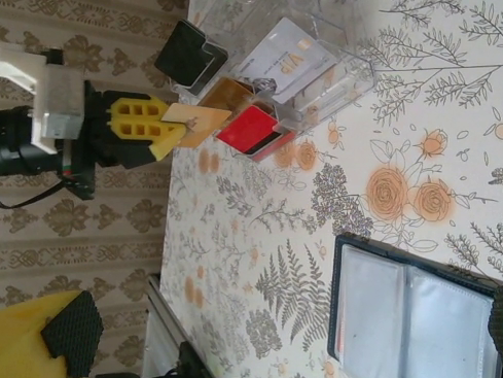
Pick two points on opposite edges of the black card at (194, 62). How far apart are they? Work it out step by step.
Real span ≈ 5.6 cm
Edge pixels: (167, 40), (212, 76)
Apparent span = √((212 - 167)² + (76 - 40)²) = 58 px
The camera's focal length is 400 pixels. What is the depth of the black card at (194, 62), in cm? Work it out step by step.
Distance from the camera = focal length · real span / apparent span = 400 · 5.6 / 58 = 38.6 cm
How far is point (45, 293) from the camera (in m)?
0.70
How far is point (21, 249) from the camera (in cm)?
67.4
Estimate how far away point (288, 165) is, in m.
0.41
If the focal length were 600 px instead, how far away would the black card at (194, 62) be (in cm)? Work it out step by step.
Distance from the camera = focal length · real span / apparent span = 600 · 5.6 / 58 = 57.9 cm
